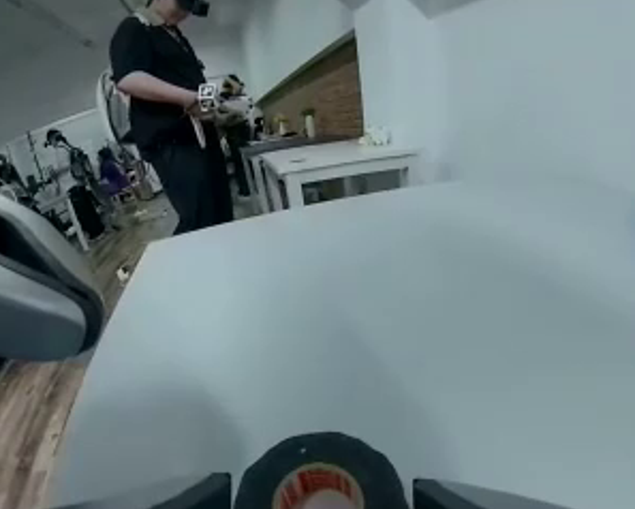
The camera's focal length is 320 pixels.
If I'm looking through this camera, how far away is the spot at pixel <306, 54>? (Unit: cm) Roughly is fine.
269 centimeters
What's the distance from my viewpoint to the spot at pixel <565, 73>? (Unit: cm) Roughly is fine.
76 centimeters
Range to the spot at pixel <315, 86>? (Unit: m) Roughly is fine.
2.98 meters
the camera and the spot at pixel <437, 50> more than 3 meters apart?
No
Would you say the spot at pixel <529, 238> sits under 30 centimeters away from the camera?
No
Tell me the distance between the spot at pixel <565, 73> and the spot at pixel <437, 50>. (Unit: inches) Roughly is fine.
26 inches
